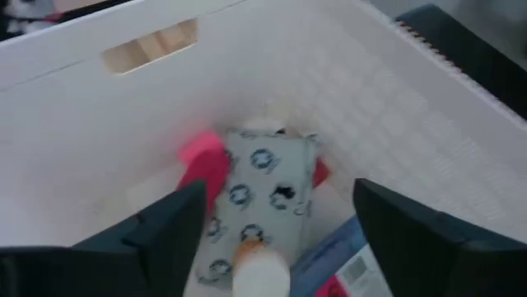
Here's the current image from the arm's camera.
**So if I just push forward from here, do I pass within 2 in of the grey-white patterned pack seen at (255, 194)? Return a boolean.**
false

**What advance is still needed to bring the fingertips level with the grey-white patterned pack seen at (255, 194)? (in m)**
0.168

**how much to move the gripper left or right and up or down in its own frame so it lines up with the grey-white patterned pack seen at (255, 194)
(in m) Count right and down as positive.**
(-0.018, 0.098)

